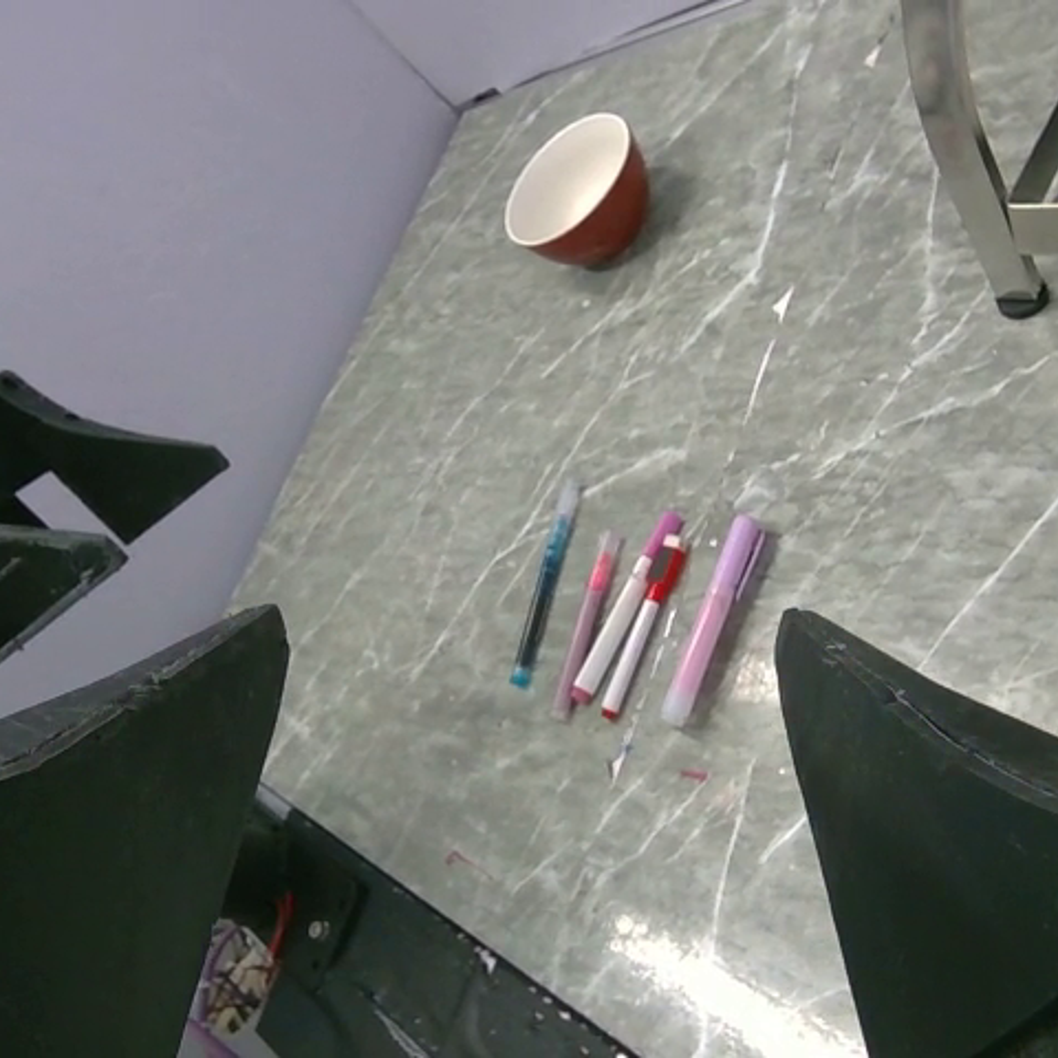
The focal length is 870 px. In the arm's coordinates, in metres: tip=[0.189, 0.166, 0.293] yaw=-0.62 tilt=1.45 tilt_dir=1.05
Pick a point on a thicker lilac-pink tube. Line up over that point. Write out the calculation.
Thicker lilac-pink tube: pixel (713, 620)
Spot straight below the gripper: (1010, 864)
Error right in the image: about -0.110 m
Error up in the image: about 0.130 m
Image right, in the arm's axes = (cos(yaw), sin(yaw)) = (cos(-0.62), sin(-0.62)) = (0.814, -0.581)
Image up, in the arm's axes = (-sin(yaw), cos(yaw)) = (0.581, 0.814)
Move = error right * image right + error up * image up = -0.110 * (0.814, -0.581) + 0.130 * (0.581, 0.814) = (-0.014, 0.170) m
Goal = tip + move = (0.189, 0.166) + (-0.014, 0.170) = (0.175, 0.336) m
Length of the move = sqrt((-0.014)^2 + 0.170^2) = 0.171 m
Already lined up (within 0.02 m)? 0.171 >= 0.02, so no
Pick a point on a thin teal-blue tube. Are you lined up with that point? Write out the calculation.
Thin teal-blue tube: pixel (545, 587)
Spot straight below the gripper: (1010, 864)
Error right in the image: about -0.237 m
Error up in the image: about 0.194 m
Image right, in the arm's axes = (cos(yaw), sin(yaw)) = (cos(-0.62), sin(-0.62)) = (0.814, -0.581)
Image up, in the arm's axes = (-sin(yaw), cos(yaw)) = (0.581, 0.814)
Move = error right * image right + error up * image up = -0.237 * (0.814, -0.581) + 0.194 * (0.581, 0.814) = (-0.080, 0.296) m
Goal = tip + move = (0.189, 0.166) + (-0.080, 0.296) = (0.109, 0.462) m
Length of the move = sqrt((-0.080)^2 + 0.296^2) = 0.307 m
Lined up (within 0.02 m)? 0.307 >= 0.02, so no
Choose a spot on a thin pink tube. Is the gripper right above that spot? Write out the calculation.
Thin pink tube: pixel (585, 624)
Spot straight below the gripper: (1010, 864)
Error right in the image: about -0.203 m
Error up in the image: about 0.157 m
Image right, in the arm's axes = (cos(yaw), sin(yaw)) = (cos(-0.62), sin(-0.62)) = (0.814, -0.581)
Image up, in the arm's axes = (-sin(yaw), cos(yaw)) = (0.581, 0.814)
Move = error right * image right + error up * image up = -0.203 * (0.814, -0.581) + 0.157 * (0.581, 0.814) = (-0.074, 0.246) m
Goal = tip + move = (0.189, 0.166) + (-0.074, 0.246) = (0.115, 0.412) m
Length of the move = sqrt((-0.074)^2 + 0.246^2) = 0.257 m
Lined up (within 0.02 m)? 0.257 >= 0.02, so no
